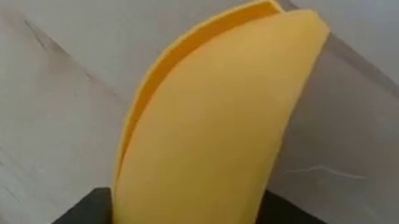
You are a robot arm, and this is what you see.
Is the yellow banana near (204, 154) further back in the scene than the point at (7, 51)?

Nope

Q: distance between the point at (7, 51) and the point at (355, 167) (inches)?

Approx. 3.7 inches

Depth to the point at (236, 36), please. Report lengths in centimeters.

Approx. 8.8 centimeters

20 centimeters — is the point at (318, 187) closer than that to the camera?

Yep

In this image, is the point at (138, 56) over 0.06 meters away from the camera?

Yep

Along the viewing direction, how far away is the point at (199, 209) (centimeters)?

Approx. 8.4 centimeters

